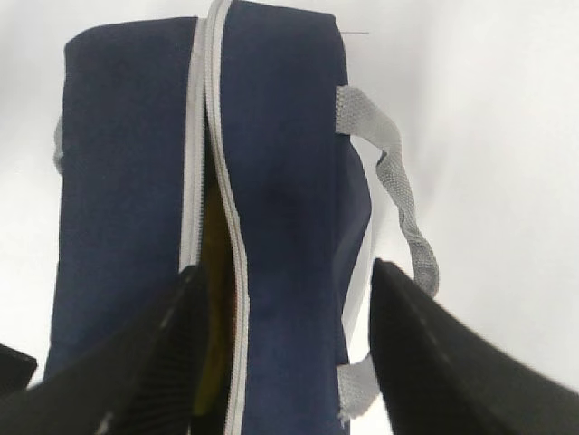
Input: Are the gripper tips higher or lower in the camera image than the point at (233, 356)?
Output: Higher
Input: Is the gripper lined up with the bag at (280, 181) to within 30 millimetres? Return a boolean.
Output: True
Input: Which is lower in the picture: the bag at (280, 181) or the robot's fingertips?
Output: The robot's fingertips
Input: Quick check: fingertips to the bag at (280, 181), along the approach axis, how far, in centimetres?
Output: 4.1 centimetres
